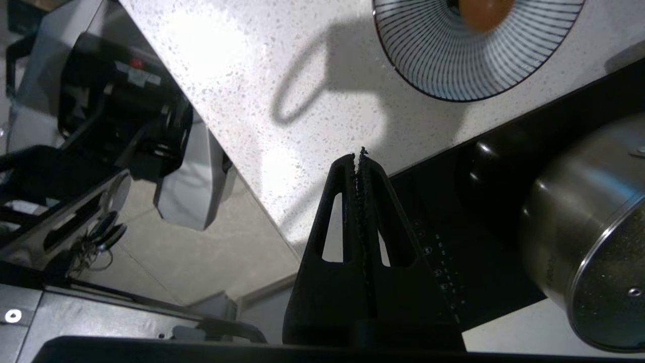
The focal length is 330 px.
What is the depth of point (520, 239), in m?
0.38
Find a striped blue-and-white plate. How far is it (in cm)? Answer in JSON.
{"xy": [454, 60], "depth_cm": 29.7}
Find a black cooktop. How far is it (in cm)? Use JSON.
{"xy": [454, 166], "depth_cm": 35.8}
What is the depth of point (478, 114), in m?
0.34
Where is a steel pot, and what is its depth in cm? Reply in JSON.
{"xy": [590, 227], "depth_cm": 27.5}
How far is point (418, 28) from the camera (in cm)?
28.4
